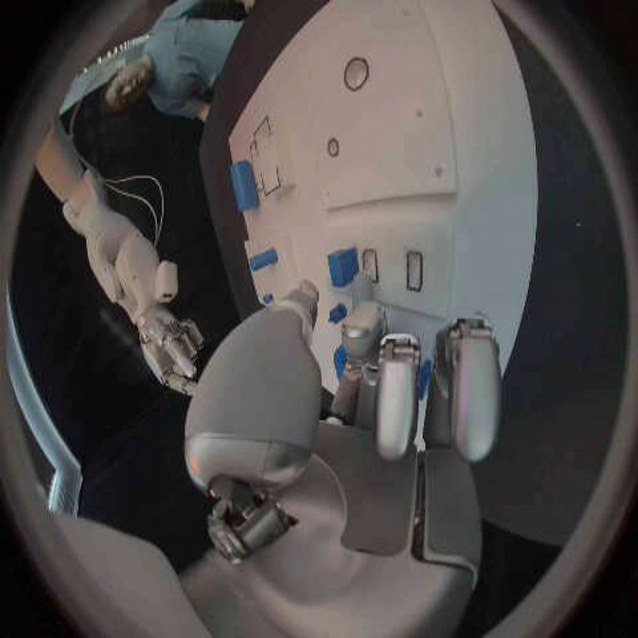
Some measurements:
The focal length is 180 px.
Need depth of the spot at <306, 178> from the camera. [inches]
6.3

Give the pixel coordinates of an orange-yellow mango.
no orange-yellow mango in this image

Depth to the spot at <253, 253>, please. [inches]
11.5

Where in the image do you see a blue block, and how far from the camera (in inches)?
<343, 266>, 5.5 inches

